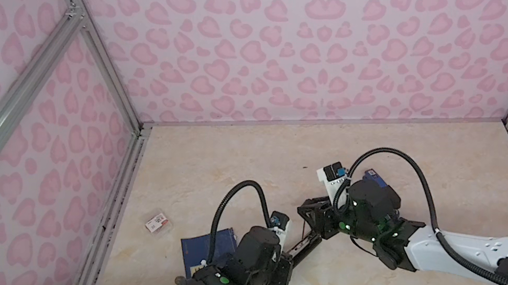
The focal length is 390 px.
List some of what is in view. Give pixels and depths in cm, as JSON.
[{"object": "small red white staple box", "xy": [158, 221], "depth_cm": 97.2}]
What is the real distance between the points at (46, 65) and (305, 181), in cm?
65.3
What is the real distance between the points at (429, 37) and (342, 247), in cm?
60.0
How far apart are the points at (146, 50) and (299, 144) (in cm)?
49.7
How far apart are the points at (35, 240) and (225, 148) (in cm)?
51.8
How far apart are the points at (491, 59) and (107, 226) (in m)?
1.147
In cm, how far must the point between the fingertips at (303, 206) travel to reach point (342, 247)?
17.8
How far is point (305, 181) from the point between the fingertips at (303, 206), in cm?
22.2
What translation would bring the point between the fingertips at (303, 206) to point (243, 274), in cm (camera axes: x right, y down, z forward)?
-10.0, 8.6, -21.7
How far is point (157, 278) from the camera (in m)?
0.912
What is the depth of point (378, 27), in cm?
102.3
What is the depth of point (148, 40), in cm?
103.5
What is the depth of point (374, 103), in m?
1.211
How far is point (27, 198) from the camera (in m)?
0.799
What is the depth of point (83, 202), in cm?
99.1
